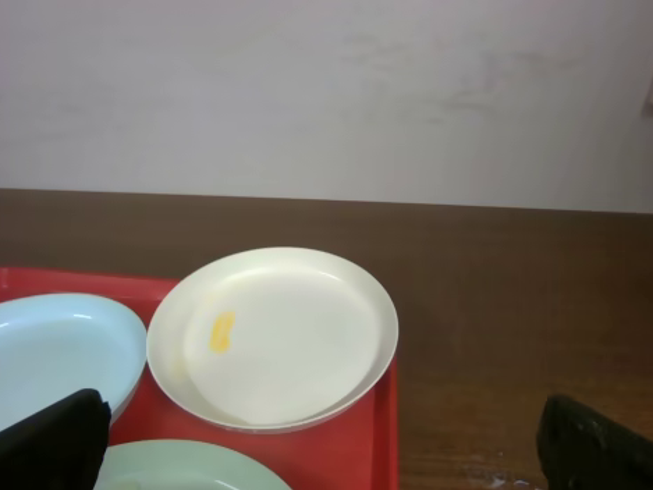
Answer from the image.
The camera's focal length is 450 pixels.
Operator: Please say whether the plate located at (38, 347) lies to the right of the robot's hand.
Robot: no
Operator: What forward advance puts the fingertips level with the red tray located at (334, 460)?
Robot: About 13.1 centimeters, forward only.
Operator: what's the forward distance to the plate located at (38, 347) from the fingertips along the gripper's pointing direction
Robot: Around 22.1 centimeters to go.
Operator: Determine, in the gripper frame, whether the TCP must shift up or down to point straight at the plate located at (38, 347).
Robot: Move down.
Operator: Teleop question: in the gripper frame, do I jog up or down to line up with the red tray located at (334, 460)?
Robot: Go down.
